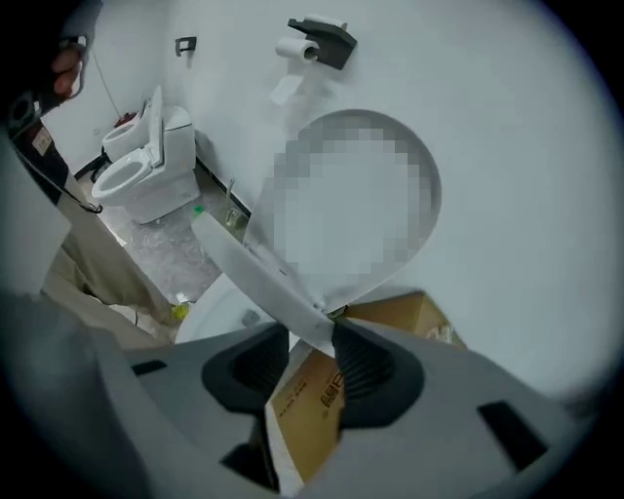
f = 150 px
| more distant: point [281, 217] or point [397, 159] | point [281, 217] |
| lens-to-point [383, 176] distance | 23.7 cm |
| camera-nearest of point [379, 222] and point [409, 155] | point [409, 155] |
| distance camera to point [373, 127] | 18.9 cm |
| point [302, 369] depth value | 68.2 cm |
